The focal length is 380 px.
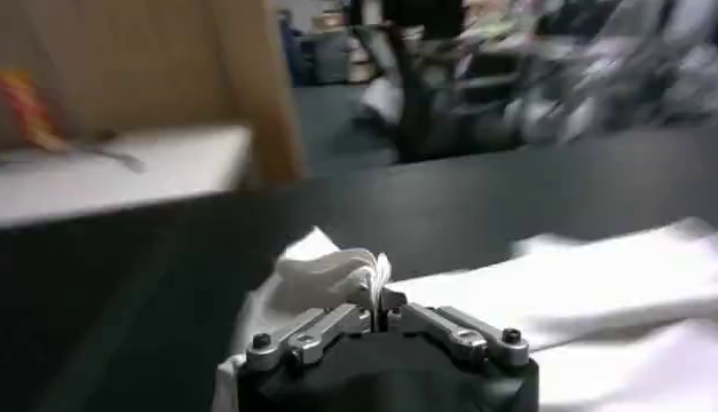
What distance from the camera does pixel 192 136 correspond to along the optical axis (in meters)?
1.062

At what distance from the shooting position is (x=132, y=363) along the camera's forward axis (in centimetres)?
33.7

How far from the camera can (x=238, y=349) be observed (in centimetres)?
33.6

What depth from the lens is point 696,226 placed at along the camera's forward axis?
1.345 feet

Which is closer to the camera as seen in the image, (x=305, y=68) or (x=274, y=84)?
(x=274, y=84)

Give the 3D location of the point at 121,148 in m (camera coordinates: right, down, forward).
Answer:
(-0.665, -0.162, 1.052)

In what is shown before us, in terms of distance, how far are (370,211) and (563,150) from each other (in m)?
0.359

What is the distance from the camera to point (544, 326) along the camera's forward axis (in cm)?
27.3

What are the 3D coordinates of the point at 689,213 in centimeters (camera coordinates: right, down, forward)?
(38.0, 0.9, 43.4)

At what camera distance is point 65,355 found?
35.5cm

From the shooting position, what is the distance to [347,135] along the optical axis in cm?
372.9

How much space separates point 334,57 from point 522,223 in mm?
6053

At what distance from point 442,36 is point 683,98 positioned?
51.56 inches

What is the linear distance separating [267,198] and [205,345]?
0.982 ft

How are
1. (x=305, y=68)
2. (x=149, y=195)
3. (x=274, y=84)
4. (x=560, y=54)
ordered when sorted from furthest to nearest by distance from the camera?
(x=305, y=68) > (x=560, y=54) > (x=274, y=84) > (x=149, y=195)

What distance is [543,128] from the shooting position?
9.193ft

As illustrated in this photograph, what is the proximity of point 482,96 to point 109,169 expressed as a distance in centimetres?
368.7

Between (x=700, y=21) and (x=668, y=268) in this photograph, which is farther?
(x=700, y=21)

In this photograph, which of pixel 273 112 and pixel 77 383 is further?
pixel 273 112

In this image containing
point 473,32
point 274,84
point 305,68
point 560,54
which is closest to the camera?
point 274,84

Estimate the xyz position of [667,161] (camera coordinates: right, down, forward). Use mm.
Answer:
(452, -65, 553)

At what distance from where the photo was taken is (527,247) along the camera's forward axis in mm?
414

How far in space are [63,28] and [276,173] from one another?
0.784 metres
